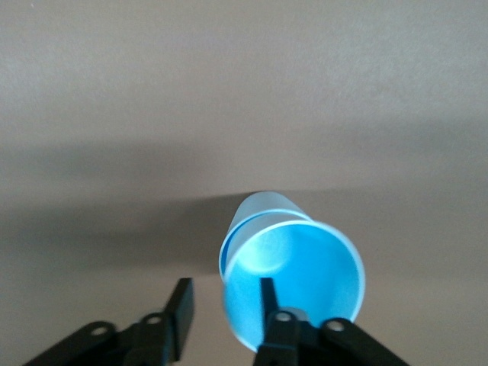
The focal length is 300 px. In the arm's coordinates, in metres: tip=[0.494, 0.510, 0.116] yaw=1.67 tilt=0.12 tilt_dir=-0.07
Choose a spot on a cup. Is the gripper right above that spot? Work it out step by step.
Cup: at (273, 240)
Spot straight below the gripper: (226, 291)
Gap right in the image ≈ 0.034 m
Gap up in the image ≈ -0.010 m (as if seen from straight overhead; perspective puts the point's pixel above the landing spot)
Image right, in the arm's axes = (cos(yaw), sin(yaw)) = (cos(1.67), sin(1.67)) = (-0.099, 0.995)
Image up, in the arm's axes = (-sin(yaw), cos(yaw)) = (-0.995, -0.099)
Move = gap right · image right + gap up · image up = 0.034 · (-0.099, 0.995) + (-0.010) · (-0.995, -0.099) = (0.007, 0.035) m
New position = tip + move = (0.494, 0.510) + (0.007, 0.035) = (0.501, 0.545) m
Distance to move = √(0.007² + 0.035²) = 0.036 m
Lined up (within 0.02 m)? 0.036 ≥ 0.02, so no
